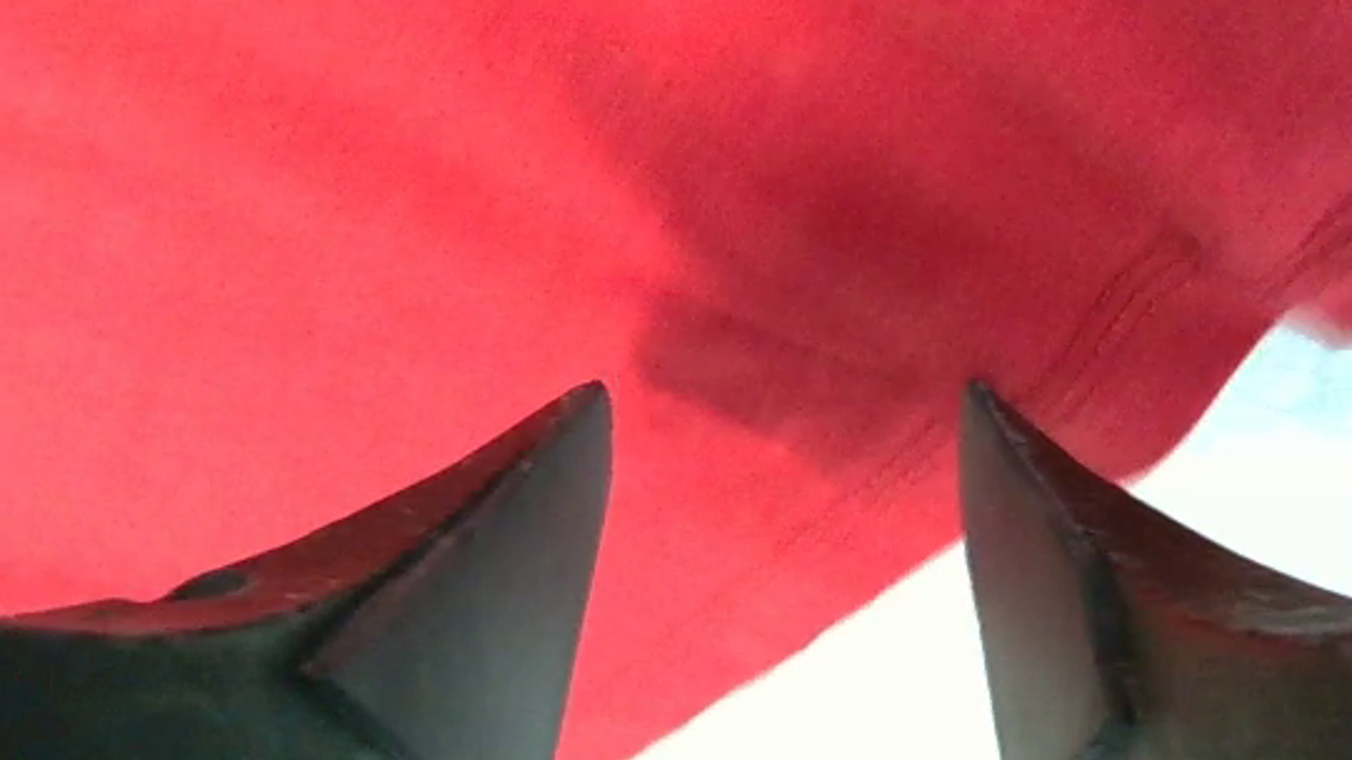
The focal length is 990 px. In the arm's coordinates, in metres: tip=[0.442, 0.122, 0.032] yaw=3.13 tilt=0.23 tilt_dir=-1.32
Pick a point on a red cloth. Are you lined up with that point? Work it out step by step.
Red cloth: pixel (780, 63)
Spot straight below the gripper: (784, 368)
Offset right in the picture ~ 0.001 m
Offset up in the picture ~ 0.052 m
Picture right, in the arm's axes = (cos(yaw), sin(yaw)) = (cos(3.13), sin(3.13)) = (-1.000, 0.012)
Picture up, in the arm's axes = (-sin(yaw), cos(yaw)) = (-0.012, -1.000)
Move = offset right * picture right + offset up * picture up = 0.001 * (-1.000, 0.012) + 0.052 * (-0.012, -1.000) = (-0.002, -0.052) m
Target = tip + move = (0.442, 0.122) + (-0.002, -0.052) = (0.440, 0.070) m
Distance to move = sqrt((-0.002)**2 + (-0.052)**2) = 0.052 m
Lined up (within 0.02 m)? 0.052 >= 0.02, so no
